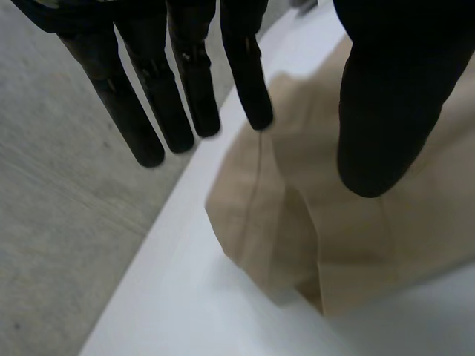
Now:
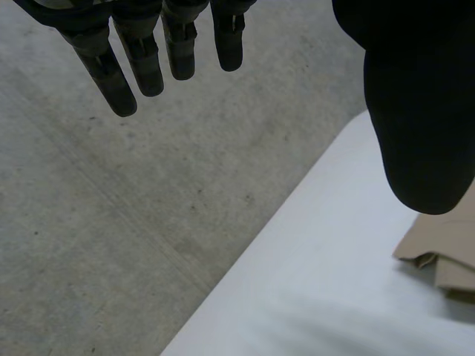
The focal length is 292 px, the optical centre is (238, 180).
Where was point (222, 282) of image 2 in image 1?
[159, 219]
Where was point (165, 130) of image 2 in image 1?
[47, 56]
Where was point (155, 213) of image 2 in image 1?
[59, 157]
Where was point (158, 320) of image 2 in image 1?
[93, 275]
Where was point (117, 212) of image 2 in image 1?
[5, 163]
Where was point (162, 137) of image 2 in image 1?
[45, 65]
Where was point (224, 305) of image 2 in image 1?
[164, 238]
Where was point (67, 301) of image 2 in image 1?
out of view
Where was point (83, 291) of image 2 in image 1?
out of view
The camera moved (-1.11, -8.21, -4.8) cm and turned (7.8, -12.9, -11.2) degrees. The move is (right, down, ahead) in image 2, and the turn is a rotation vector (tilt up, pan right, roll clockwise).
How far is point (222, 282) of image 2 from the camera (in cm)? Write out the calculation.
In image 1: (159, 219)
Lens distortion: small
With the camera's turn undone = (159, 219) rotated by (-7.8, 12.9, 11.2) degrees = (215, 248)
Disparity in y = 248 - 282 = -34 px
Pixels from centre = 248 - 180 = 68 px
Depth = (focal length × move down - pixels from centre × move ahead) / disparity = (292 × (-8.21) - 68 × (-4.8)) / (-34) = (-2397.32 - (-326.4)) / (-34) = -2070.92 / (-34) = 60.9 cm
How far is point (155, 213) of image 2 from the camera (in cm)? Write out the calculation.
In image 1: (59, 157)
Lens distortion: small
With the camera's turn undone = (59, 157) rotated by (-7.8, 12.9, 11.2) degrees = (144, 172)
Disparity in y = 172 - 213 = -41 px
Pixels from centre = 172 - 180 = -8 px
Depth = (focal length × move down - pixels from centre × move ahead) / disparity = (292 × (-8.21) - (-8) × (-4.8)) / (-41) = (-2397.32 - 38.4) / (-41) = -2435.72 / (-41) = 59.4 cm
